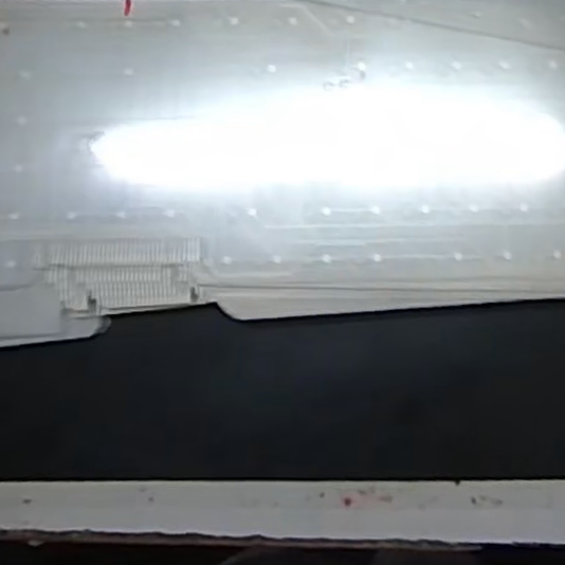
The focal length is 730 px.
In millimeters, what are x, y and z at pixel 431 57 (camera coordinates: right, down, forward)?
(58, -88, 271)

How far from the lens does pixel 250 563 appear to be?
19.42 inches

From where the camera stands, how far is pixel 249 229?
0.917ft

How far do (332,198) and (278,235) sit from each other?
0.03 m

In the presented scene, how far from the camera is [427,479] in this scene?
0.29 m

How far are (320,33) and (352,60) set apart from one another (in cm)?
1.7

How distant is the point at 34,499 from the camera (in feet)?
1.03

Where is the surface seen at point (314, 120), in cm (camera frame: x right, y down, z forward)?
(1.3, -6.3, 27.6)

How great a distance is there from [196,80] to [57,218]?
0.243 ft

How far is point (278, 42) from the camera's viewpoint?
0.910 feet

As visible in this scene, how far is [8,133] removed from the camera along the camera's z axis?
0.29 metres

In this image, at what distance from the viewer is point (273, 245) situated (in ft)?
0.91

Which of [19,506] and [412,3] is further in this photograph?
[19,506]

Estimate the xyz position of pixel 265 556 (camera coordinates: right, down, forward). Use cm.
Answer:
(-0.7, 16.5, 49.4)

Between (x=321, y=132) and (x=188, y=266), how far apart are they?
0.233 ft

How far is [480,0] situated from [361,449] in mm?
180

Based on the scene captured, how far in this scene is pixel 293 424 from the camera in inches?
11.63

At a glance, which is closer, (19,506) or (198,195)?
(198,195)

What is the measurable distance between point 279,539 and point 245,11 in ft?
0.67

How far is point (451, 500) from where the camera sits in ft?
0.96
